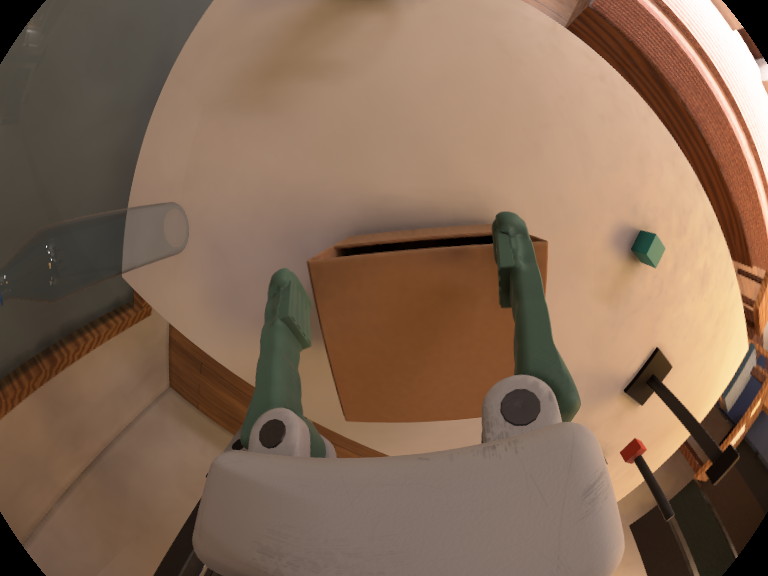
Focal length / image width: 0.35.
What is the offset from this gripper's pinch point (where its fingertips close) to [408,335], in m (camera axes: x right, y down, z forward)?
(0.010, 0.042, 0.027)

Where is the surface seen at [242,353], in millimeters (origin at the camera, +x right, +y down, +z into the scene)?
(-199, 92, 333)

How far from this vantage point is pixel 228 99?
0.739ft

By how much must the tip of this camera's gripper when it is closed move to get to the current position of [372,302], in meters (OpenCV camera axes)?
(-0.012, 0.022, 0.023)

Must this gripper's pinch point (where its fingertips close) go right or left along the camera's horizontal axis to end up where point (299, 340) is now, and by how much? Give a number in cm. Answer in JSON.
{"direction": "left", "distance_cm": 4.3}

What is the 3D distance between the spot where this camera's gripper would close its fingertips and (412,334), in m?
0.051

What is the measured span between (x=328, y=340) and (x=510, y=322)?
0.116m

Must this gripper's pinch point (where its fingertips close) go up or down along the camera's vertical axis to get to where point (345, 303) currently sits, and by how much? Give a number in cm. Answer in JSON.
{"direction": "down", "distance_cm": 2.2}

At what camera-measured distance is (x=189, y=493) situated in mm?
1105

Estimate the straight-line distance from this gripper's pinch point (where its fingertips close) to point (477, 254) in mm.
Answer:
48

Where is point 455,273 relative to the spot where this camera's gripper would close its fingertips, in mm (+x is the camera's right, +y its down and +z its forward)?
(35, 5, 11)

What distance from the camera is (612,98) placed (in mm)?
171

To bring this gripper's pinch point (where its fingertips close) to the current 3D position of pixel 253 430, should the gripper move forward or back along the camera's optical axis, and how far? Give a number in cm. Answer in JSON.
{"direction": "back", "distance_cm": 7.1}

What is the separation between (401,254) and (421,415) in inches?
4.73

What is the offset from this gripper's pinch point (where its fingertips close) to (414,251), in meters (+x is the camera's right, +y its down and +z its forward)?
(0.012, -0.007, 0.011)

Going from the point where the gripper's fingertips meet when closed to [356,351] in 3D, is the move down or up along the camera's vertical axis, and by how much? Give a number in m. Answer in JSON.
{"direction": "down", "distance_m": 0.054}

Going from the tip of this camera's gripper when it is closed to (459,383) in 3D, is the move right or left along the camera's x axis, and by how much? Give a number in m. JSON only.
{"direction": "right", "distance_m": 0.046}

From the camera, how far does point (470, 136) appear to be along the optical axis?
21.8 centimetres

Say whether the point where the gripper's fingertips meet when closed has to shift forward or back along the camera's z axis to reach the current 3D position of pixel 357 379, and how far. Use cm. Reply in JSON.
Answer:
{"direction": "forward", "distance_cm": 4.3}
